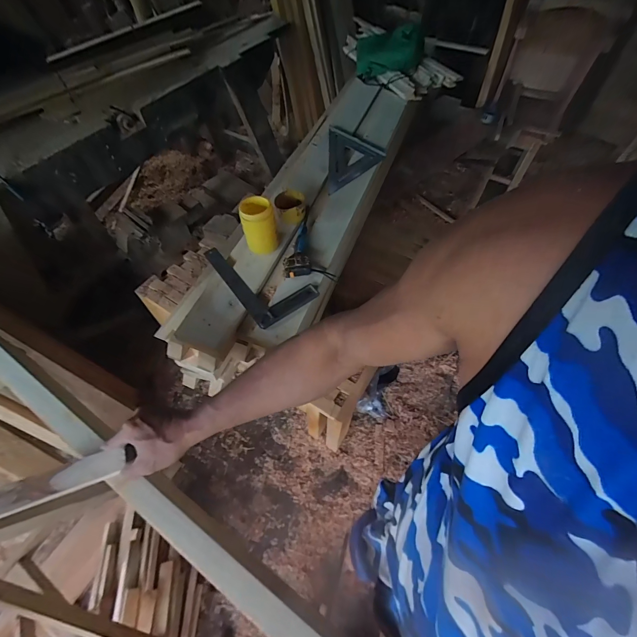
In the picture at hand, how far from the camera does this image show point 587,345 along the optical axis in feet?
0.540

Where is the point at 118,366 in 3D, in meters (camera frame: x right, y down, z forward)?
(-0.857, 0.204, 1.427)

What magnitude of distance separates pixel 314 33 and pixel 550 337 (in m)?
2.755

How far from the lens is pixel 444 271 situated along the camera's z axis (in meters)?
0.238

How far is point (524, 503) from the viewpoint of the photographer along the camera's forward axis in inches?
7.79

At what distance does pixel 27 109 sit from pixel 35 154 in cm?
18.4

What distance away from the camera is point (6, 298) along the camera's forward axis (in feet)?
3.887

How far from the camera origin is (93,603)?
1.040 metres

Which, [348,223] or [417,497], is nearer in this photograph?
[417,497]

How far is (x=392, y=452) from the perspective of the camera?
136.4cm

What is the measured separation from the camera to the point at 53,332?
1.286 meters

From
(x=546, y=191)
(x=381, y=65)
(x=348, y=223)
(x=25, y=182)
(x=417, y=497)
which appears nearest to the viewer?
(x=546, y=191)

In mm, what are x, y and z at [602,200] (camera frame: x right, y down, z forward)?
(147, -61, 172)

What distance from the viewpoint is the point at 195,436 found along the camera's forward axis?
1.521 feet

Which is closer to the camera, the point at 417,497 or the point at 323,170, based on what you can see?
the point at 417,497

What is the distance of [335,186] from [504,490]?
108.9 centimetres

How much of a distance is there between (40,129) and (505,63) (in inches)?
77.97

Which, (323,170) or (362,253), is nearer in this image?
(323,170)

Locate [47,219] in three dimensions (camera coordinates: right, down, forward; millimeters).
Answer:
(-1030, -377, 1265)

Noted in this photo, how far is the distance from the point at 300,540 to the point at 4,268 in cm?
143.5

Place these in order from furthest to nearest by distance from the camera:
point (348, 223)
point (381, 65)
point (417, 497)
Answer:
point (381, 65), point (348, 223), point (417, 497)

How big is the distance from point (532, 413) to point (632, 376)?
5.1 centimetres

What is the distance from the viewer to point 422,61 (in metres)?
1.396
